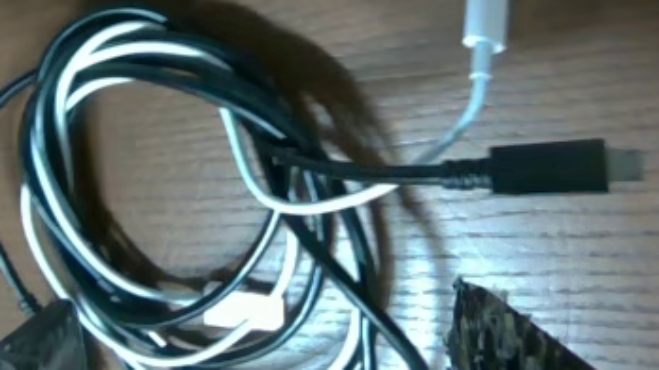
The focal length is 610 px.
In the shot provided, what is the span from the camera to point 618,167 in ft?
0.52

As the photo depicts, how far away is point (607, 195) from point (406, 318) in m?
0.06

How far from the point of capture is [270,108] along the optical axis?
6.26 inches

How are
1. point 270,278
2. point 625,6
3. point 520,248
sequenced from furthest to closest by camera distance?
point 270,278, point 520,248, point 625,6

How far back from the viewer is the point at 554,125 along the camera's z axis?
0.16 m

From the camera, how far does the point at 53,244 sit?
19.6 cm

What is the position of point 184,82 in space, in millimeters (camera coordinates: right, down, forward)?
(-39, -28, 159)

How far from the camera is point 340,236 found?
180mm

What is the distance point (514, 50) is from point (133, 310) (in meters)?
0.14

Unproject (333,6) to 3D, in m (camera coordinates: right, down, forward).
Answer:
(0.001, -0.048, 0.165)

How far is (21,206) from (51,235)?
1.7cm

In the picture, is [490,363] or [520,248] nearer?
[490,363]

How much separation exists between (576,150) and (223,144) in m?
0.10

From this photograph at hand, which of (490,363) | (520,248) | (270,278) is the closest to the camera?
(490,363)

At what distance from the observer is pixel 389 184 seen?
0.15 meters

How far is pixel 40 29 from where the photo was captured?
0.630 feet

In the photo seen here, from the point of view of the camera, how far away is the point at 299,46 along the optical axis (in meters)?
0.17

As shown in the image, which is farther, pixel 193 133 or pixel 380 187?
pixel 193 133

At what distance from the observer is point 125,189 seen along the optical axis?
201mm

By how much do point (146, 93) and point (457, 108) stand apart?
9.4cm

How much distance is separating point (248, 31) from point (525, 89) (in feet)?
0.25

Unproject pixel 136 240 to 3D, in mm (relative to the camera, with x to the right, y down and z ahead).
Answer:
(-66, 19, 205)

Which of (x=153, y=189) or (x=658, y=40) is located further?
(x=153, y=189)
